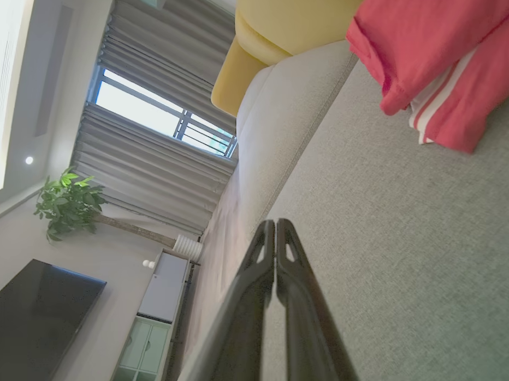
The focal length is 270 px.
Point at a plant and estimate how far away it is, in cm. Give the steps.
Pixel: (67, 203)
Opposite edges: (56, 241), (80, 177)
Span in pixels = sqrt((80 - 56)^2 + (241 - 177)^2) = 68 px
Physical span ≈ 77.1 cm
Depth = focal length * physical span / span in pixels = 270 * 77.1 / 68 = 306.1 cm
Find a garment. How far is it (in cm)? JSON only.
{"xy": [447, 49], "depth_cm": 15.6}
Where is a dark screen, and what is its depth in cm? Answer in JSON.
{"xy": [16, 321], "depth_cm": 200.1}
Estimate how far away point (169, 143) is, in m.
3.636
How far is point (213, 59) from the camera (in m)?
3.232
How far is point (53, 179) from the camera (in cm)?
358.3
